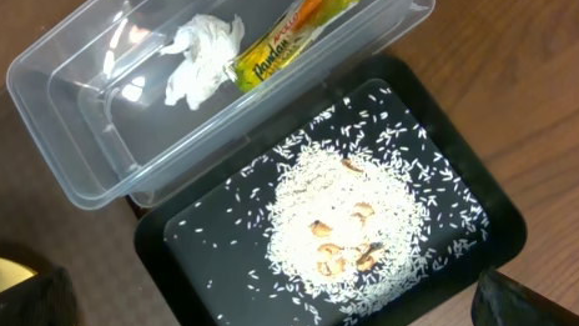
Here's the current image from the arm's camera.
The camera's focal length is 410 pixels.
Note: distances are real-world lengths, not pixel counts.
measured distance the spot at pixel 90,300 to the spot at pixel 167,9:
11.1 inches
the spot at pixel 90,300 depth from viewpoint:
14.9 inches
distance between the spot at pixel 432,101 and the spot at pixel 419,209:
3.6 inches
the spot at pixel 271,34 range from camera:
13.6 inches
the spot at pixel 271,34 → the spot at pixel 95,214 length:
9.4 inches
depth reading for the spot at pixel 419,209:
13.8 inches
